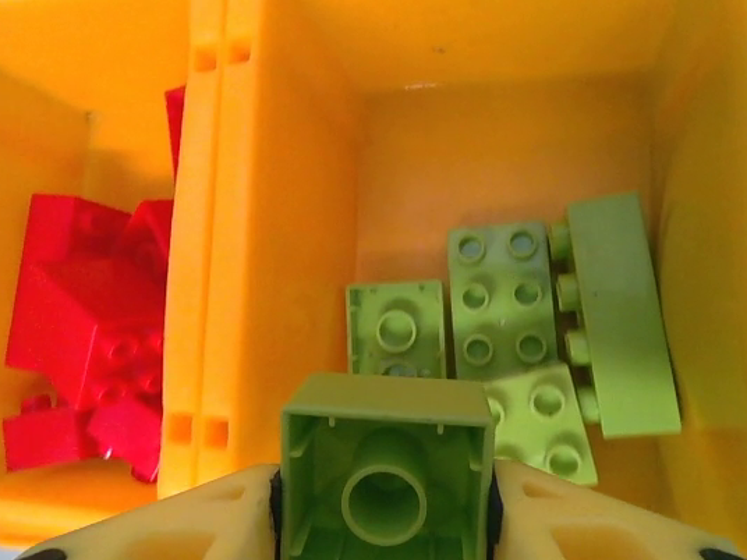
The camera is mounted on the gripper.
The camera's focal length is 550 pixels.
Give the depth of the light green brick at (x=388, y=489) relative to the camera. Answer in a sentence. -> From the viewpoint of this photo, the light green brick at (x=388, y=489) is 92 mm away.
